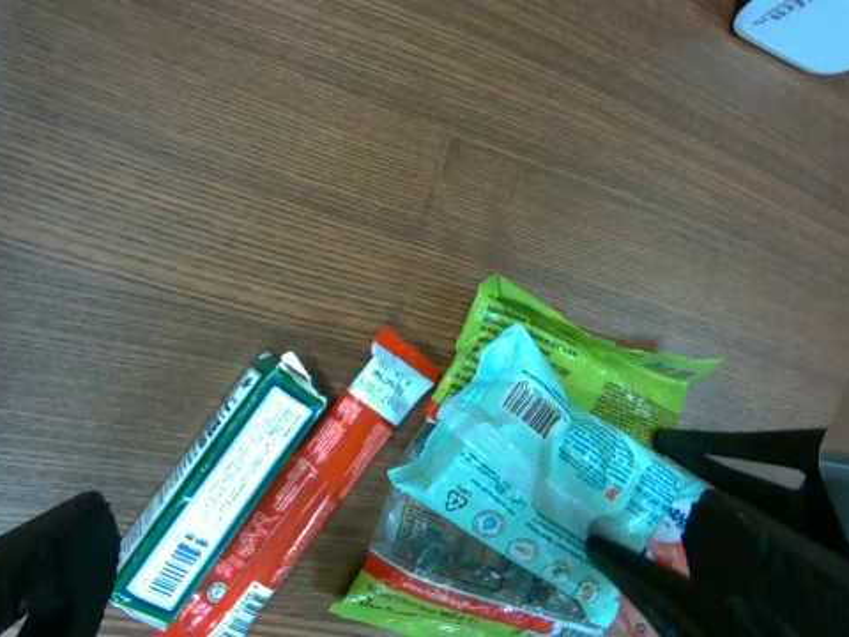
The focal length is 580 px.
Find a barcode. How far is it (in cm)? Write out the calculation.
Position in the image: (531, 406)
Opposite edges: (512, 391), (555, 425)
Size in the image = √((555 - 512)² + (425 - 391)²) = 55 px
Physical size ≈ 2.2 cm
Distance from the camera = focal length · physical size / size in the image = 580 · 2.2 / 55 = 23.2 cm
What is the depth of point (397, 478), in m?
0.239
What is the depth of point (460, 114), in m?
0.258
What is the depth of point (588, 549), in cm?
23.8
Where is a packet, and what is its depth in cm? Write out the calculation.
Position in the image: (538, 478)
Opposite edges: (497, 551), (600, 419)
Size in the image = √((600 - 497)² + (551 - 419)²) = 167 px
Physical size ≈ 7.0 cm
Distance from the camera = focal length · physical size / size in the image = 580 · 7.0 / 167 = 24.3 cm
